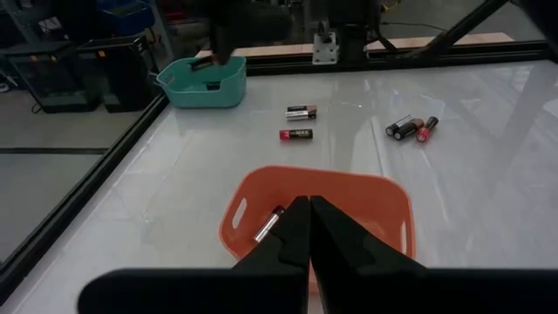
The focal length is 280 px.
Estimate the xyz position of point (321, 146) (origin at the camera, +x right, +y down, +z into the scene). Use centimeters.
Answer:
(5.6, -1.8, 39.7)

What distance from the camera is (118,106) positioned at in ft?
7.526

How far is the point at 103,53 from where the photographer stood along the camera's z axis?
6.584 ft

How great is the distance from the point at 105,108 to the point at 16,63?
2.296 feet

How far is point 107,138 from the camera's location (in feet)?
6.651

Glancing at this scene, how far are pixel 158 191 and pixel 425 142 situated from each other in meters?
0.360

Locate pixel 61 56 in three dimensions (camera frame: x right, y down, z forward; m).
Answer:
(-1.679, -0.790, 2.134)

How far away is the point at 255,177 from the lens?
0.932ft

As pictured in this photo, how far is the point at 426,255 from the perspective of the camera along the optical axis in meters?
0.259

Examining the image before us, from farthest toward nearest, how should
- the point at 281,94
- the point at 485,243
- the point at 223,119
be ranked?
1. the point at 281,94
2. the point at 223,119
3. the point at 485,243

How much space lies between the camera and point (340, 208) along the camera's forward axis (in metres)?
0.289

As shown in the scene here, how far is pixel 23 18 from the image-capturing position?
2.647 m

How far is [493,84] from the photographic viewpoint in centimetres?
47.3

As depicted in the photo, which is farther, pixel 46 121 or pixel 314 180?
pixel 46 121

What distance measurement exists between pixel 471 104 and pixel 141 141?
525mm

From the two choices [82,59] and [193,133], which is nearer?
[193,133]

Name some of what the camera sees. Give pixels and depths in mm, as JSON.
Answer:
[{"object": "orange tray", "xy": [384, 196], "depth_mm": 261}]

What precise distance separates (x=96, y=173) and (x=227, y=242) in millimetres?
263
